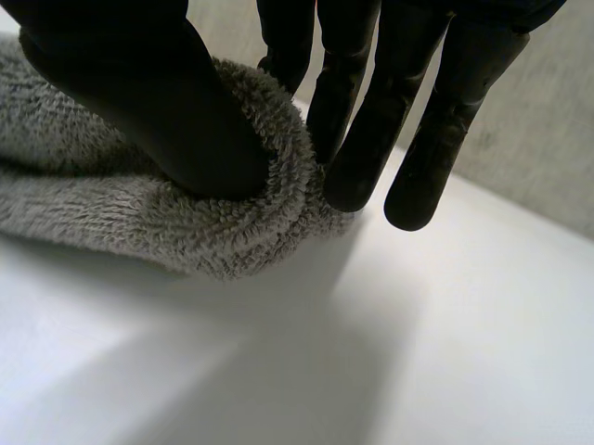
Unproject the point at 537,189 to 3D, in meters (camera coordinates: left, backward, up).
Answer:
(-0.378, -0.561, 0.046)

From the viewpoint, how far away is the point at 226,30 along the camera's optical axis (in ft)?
2.612

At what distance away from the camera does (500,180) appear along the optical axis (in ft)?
1.919

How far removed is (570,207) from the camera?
544 millimetres

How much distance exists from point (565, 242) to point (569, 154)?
5.14 inches

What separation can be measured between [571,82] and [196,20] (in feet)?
2.445

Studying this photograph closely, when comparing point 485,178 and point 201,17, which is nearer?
point 485,178

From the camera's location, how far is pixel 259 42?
76.0cm

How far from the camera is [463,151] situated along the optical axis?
1.980 ft

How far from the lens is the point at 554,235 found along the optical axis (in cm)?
52.5

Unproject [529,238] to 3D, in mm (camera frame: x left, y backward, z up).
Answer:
(-319, -490, -26)

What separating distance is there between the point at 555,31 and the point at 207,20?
0.667 meters

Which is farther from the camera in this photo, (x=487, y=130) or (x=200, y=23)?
(x=200, y=23)

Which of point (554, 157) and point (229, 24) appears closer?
point (554, 157)

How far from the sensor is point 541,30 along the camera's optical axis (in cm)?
51.5

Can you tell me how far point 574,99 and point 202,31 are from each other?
2.407 ft

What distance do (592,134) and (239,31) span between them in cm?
66.4

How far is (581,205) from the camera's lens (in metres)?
0.537

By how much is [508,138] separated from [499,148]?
19 millimetres

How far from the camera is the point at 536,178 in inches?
21.98

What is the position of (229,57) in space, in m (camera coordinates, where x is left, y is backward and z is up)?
(0.142, -0.809, 0.359)
